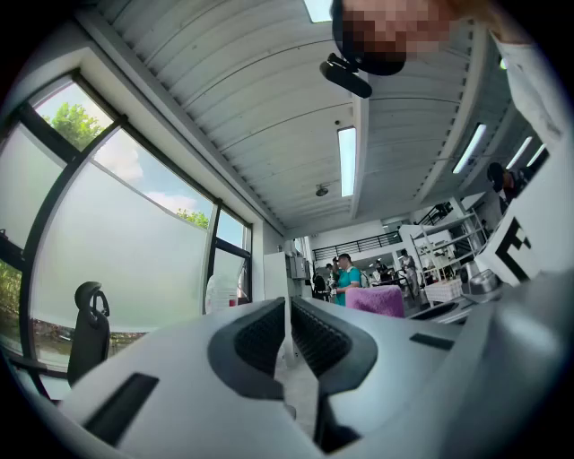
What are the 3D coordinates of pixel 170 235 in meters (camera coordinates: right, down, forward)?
(-1.239, 0.056, 1.192)

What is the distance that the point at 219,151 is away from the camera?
157.4 cm

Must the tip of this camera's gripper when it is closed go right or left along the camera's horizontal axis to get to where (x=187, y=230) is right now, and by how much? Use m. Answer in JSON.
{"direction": "left", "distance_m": 1.190}

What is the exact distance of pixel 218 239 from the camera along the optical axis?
1.794 metres

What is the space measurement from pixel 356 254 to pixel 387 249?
3.974ft

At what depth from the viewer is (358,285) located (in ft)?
5.455

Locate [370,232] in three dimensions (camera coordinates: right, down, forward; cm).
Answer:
(327.9, 9.9, 476.5)

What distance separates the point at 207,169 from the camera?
1485 millimetres

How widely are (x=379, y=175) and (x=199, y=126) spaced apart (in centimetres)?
293.7

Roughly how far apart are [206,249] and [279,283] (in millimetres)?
1200

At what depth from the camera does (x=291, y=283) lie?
7.279ft

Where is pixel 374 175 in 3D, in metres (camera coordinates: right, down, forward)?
(1.626, -1.017, 2.147)

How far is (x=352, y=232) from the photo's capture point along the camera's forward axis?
5025 mm

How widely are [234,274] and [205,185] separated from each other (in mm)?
1430

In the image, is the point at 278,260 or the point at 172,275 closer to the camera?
the point at 172,275

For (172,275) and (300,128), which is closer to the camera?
(172,275)

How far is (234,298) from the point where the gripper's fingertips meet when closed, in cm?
116.1

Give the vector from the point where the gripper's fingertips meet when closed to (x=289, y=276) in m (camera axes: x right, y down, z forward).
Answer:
(0.038, 0.728, 2.086)

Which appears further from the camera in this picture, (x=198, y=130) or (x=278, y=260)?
(x=278, y=260)

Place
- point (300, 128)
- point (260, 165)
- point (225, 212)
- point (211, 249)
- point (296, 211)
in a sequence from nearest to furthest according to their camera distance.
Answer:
point (300, 128) → point (211, 249) → point (260, 165) → point (225, 212) → point (296, 211)

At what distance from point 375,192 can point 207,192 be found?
126.07 inches

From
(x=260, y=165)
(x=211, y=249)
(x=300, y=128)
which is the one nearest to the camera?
(x=300, y=128)

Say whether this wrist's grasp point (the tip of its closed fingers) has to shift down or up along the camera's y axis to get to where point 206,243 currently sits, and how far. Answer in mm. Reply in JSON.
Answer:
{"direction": "down", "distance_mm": 124}

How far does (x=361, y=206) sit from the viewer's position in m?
3.050

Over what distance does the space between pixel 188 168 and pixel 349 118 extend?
210.1cm

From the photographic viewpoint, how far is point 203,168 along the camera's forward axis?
1462 millimetres

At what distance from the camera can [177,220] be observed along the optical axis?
129.9 cm
